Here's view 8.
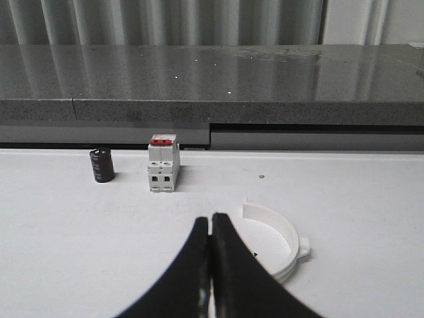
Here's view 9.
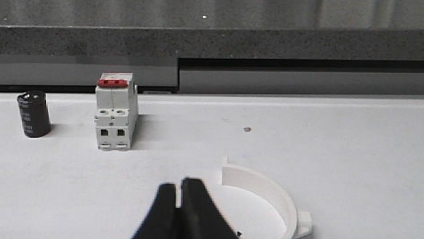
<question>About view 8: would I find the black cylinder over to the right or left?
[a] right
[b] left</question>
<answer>[b] left</answer>
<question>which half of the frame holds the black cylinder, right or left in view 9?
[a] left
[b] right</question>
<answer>[a] left</answer>
